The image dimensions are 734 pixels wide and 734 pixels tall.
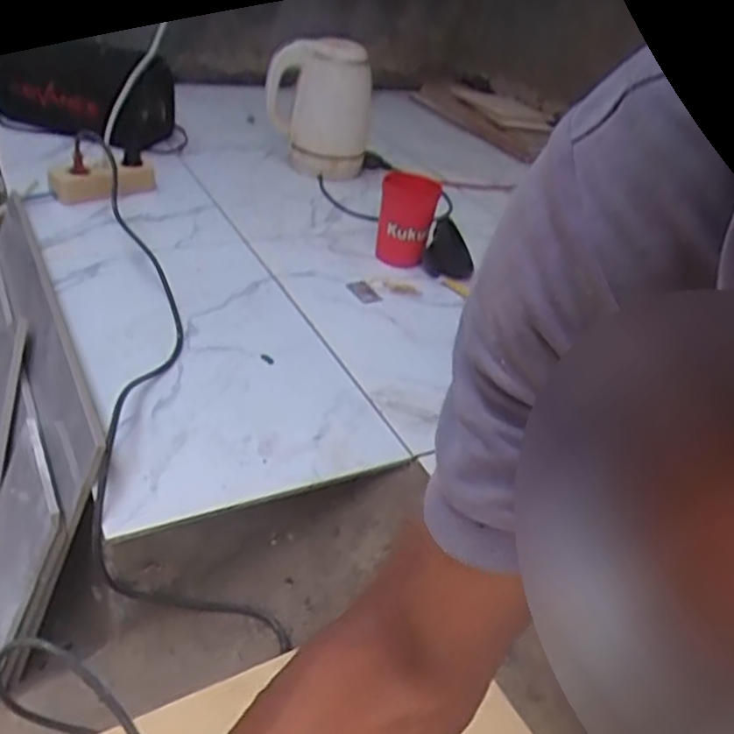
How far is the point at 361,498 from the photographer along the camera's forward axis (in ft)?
2.317

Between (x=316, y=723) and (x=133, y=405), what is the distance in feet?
1.519

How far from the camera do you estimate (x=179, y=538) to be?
2.089 feet

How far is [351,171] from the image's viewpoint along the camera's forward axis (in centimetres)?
135.0

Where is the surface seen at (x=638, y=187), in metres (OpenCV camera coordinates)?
(0.084, -0.055, 0.214)

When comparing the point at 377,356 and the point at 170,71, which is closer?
the point at 377,356

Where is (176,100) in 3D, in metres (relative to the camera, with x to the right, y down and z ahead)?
(-0.384, -0.538, 1.396)

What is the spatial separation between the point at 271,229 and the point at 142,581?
2.040 feet

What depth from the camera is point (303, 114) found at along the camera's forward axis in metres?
1.217

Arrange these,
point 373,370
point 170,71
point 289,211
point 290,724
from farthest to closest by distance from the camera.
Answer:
point 170,71 > point 289,211 > point 373,370 > point 290,724

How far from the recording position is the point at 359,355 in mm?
853

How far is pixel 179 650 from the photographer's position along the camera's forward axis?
644mm

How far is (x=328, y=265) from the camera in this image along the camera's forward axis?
3.434 feet

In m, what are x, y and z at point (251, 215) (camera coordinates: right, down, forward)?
(-0.185, -0.242, 1.109)

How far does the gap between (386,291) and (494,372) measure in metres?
0.755

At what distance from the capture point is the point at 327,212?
122.4 cm

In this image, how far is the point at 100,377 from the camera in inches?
33.08

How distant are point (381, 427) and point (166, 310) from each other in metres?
0.358

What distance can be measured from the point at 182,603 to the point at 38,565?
0.136 m

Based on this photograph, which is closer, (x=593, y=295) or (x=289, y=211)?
(x=593, y=295)

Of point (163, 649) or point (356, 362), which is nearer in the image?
point (163, 649)

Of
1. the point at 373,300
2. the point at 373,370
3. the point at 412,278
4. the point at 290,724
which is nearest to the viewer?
the point at 290,724

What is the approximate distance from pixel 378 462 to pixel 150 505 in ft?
0.744
